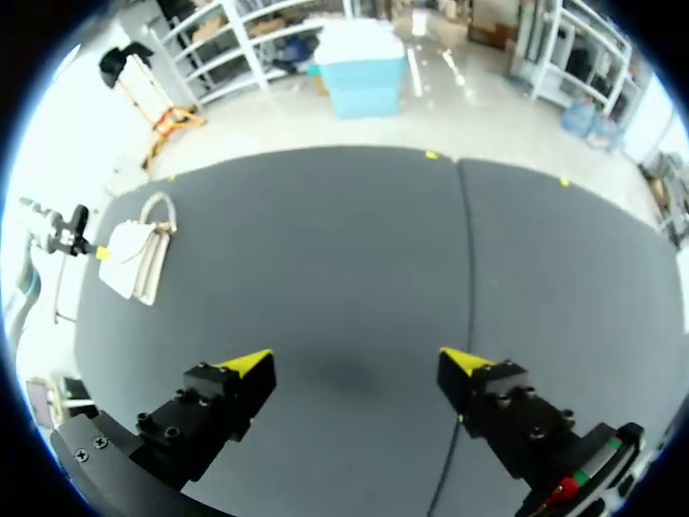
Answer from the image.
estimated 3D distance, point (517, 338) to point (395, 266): 0.170 m
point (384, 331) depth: 0.231 m
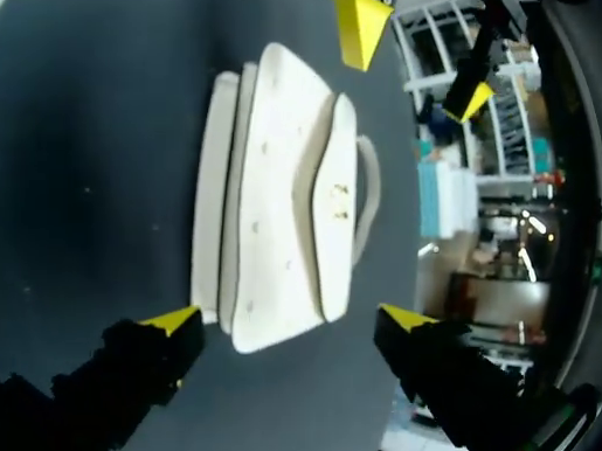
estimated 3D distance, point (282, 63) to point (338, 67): 0.195 m
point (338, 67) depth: 0.287 m
